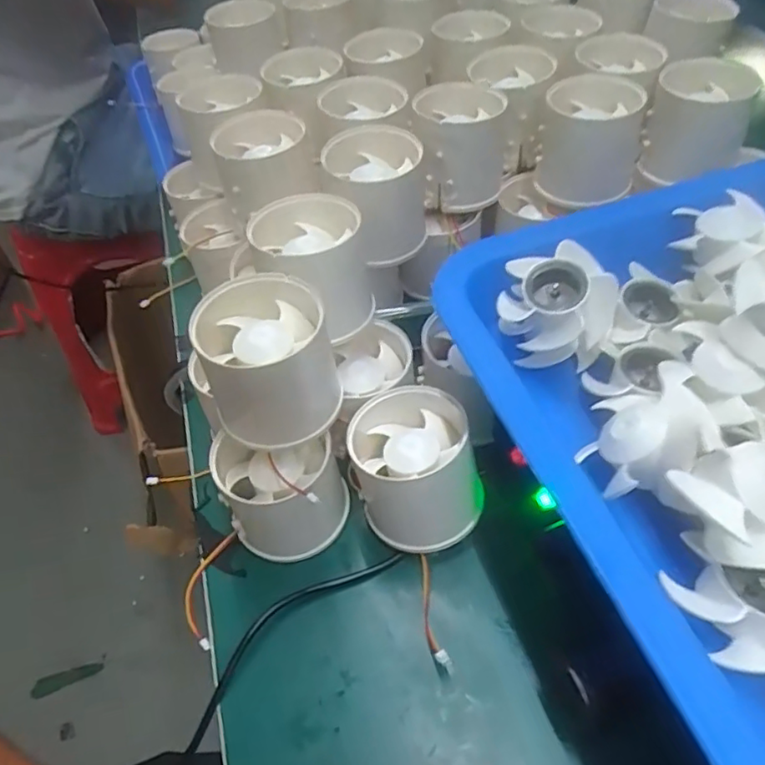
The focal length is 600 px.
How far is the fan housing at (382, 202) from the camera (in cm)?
31.6
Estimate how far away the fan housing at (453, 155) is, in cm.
34.2
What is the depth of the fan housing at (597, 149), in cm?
34.2
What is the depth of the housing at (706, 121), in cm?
33.6
